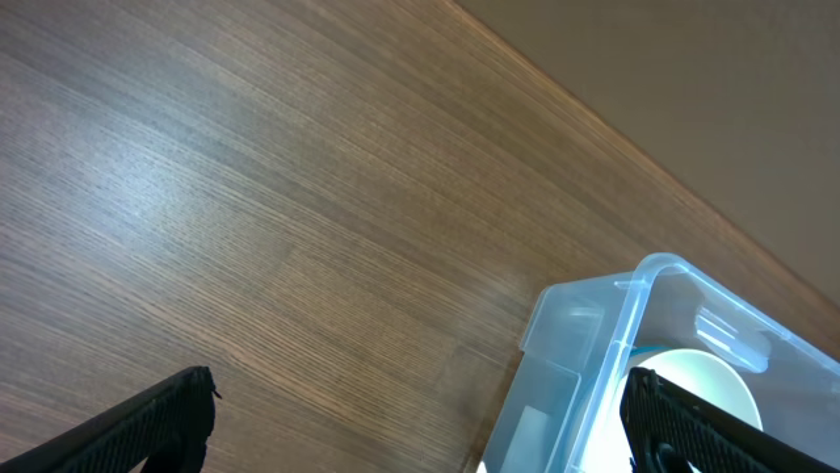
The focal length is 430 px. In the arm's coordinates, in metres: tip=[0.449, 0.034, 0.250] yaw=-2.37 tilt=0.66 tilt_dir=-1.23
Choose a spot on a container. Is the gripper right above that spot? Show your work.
Container: at (658, 306)
Spot straight below the gripper: (319, 321)
Gap right in the picture ~ 0.256 m
Gap up in the picture ~ 0.013 m
Picture right, in the arm's axes = (cos(yaw), sin(yaw)) = (cos(-2.37), sin(-2.37)) = (-0.717, -0.697)
Picture up, in the arm's axes = (-sin(yaw), cos(yaw)) = (0.697, -0.717)
Move = gap right * picture right + gap up * picture up = 0.256 * (-0.717, -0.697) + 0.013 * (0.697, -0.717) = (-0.174, -0.188) m
Target = tip + move = (0.449, 0.034) + (-0.174, -0.188) = (0.275, -0.154) m
Length of the move = sqrt((-0.174)**2 + (-0.188)**2) = 0.256 m
Lined up (within 0.02 m)? 0.256 >= 0.02, so no
